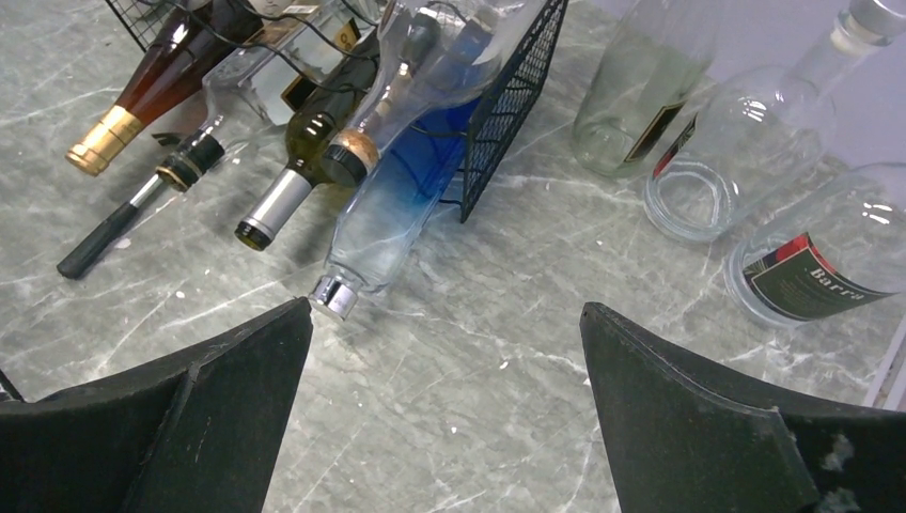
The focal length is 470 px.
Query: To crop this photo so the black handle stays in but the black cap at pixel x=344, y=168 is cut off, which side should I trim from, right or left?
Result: Right
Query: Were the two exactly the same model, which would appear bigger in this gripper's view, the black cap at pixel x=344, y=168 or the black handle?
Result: The black cap
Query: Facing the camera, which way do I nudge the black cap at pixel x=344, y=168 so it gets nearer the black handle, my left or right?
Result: Right
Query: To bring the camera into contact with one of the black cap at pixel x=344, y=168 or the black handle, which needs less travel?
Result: The black cap
